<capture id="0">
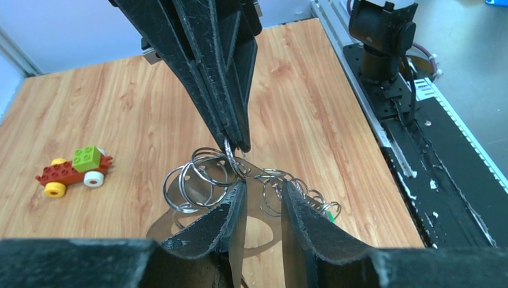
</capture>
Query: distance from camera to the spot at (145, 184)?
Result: 474 mm
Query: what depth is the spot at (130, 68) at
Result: 682 mm
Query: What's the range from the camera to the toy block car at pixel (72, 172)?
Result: 473 mm
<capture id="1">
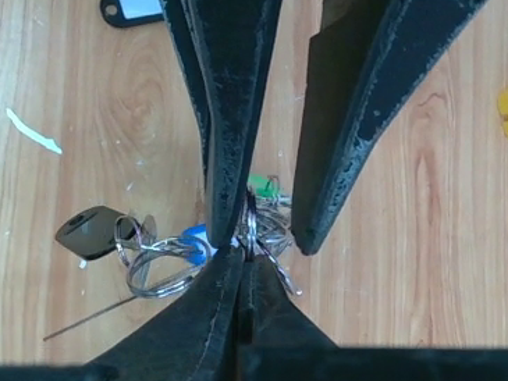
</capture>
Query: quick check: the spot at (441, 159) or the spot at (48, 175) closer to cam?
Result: the spot at (48, 175)
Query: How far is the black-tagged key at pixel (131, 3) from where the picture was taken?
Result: 326 mm
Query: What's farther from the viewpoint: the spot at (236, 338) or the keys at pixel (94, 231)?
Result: the keys at pixel (94, 231)
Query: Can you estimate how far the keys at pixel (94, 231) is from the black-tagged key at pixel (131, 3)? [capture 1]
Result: 125 mm
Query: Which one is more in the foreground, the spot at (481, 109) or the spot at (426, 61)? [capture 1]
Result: the spot at (426, 61)
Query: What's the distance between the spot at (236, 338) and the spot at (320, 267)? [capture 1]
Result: 278 mm
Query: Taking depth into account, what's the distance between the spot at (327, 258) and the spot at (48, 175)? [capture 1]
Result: 172 mm
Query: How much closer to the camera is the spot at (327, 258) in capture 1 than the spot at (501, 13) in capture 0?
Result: 206 mm
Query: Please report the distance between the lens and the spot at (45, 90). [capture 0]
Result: 684 mm
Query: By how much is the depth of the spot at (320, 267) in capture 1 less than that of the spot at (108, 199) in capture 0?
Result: 96 mm
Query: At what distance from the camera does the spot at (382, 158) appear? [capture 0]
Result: 426 mm
